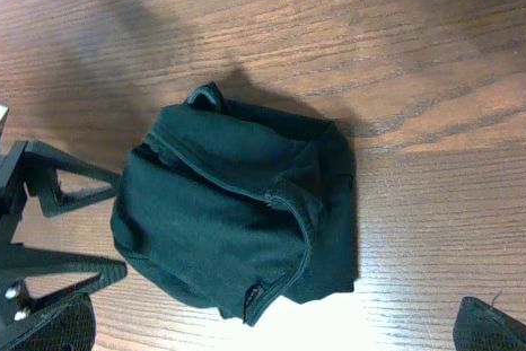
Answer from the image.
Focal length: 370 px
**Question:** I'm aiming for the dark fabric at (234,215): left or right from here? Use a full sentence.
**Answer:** The lateral correction needed for the dark fabric at (234,215) is to the left.

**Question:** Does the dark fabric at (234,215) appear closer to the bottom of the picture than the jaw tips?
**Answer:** No.

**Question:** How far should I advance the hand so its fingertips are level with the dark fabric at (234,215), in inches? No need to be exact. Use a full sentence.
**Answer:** The approach-axis offset between the TCP and the dark fabric at (234,215) is 5 inches.

